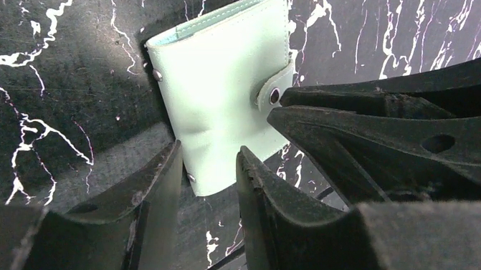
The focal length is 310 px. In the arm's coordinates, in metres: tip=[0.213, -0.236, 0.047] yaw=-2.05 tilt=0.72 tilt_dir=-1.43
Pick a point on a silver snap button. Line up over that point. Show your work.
Silver snap button: at (274, 94)
Going straight down, the gripper lands at: (187, 132)
Gap right in the image ≈ 0.054 m
Gap up in the image ≈ 0.010 m
Image right, in the arm's axes = (cos(yaw), sin(yaw)) = (cos(-2.05), sin(-2.05)) = (-0.461, -0.887)
Image up, in the arm's axes = (-sin(yaw), cos(yaw)) = (0.887, -0.461)
Move = gap right × image right + gap up × image up = 0.054 × (-0.461, -0.887) + 0.010 × (0.887, -0.461) = (-0.016, -0.053) m
Goal = tip + move = (0.213, -0.236) + (-0.016, -0.053) = (0.197, -0.289) m
Length of the move = √((-0.016)² + (-0.053)²) = 0.055 m
Lined up before the move (within 0.02 m)? 0.055 ≥ 0.02, so no
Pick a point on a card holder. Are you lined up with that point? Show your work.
Card holder: at (224, 66)
Going straight down, the gripper lands at: (187, 132)
Gap right in the image ≈ 0.019 m
Gap up in the image ≈ 0.033 m
Image right, in the arm's axes = (cos(yaw), sin(yaw)) = (cos(-2.05), sin(-2.05)) = (-0.461, -0.887)
Image up, in the arm's axes = (-sin(yaw), cos(yaw)) = (0.887, -0.461)
Move = gap right × image right + gap up × image up = 0.019 × (-0.461, -0.887) + 0.033 × (0.887, -0.461) = (0.021, -0.032) m
Goal = tip + move = (0.213, -0.236) + (0.021, -0.032) = (0.234, -0.268) m
Length of the move = √(0.021² + (-0.032)²) = 0.038 m
Lined up (within 0.02 m)? 0.038 ≥ 0.02, so no
